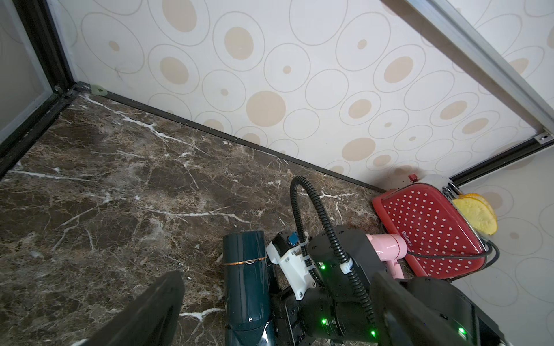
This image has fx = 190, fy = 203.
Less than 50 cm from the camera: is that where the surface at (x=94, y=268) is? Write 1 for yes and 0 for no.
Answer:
1
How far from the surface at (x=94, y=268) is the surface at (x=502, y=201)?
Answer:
About 1069 mm apart.
